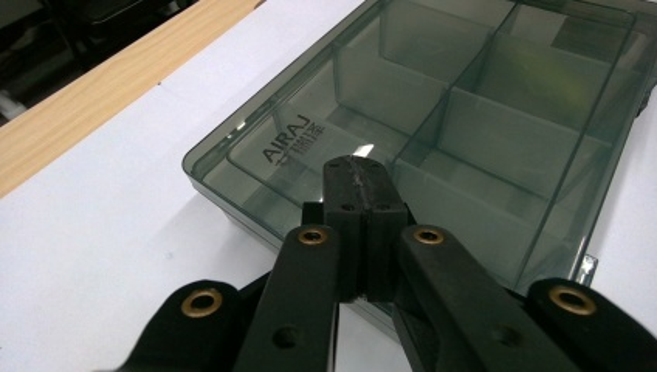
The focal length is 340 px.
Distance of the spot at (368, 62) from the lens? Around 0.167 metres
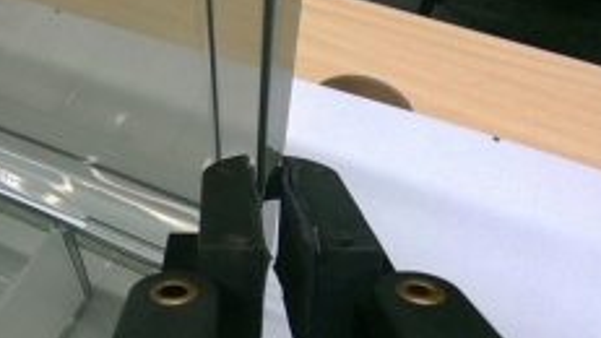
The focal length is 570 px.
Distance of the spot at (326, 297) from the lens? Around 0.074 metres
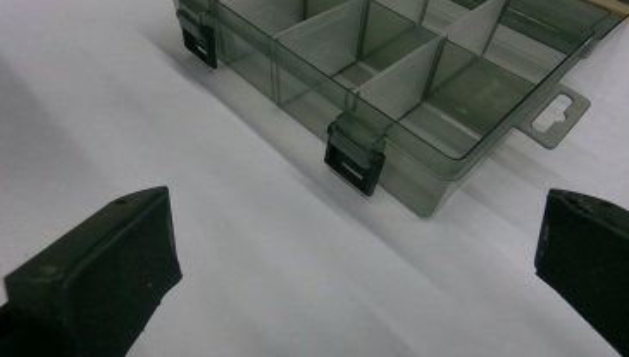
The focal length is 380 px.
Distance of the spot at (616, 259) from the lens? Around 0.062 metres
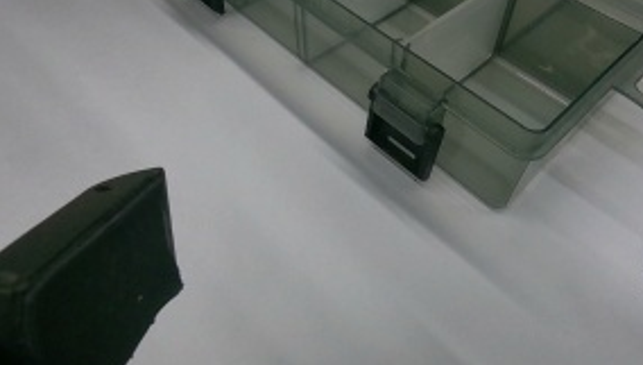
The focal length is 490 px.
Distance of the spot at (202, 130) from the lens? Around 0.182 metres
